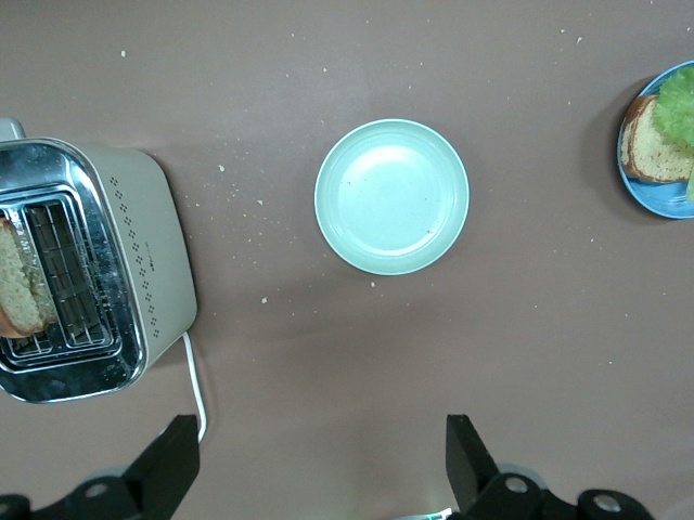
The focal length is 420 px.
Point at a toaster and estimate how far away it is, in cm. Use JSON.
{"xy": [90, 208], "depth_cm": 37.7}
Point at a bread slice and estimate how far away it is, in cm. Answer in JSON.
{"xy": [27, 309], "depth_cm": 37.8}
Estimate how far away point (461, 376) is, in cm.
62.0
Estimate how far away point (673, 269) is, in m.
0.598
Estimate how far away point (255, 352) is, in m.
0.601
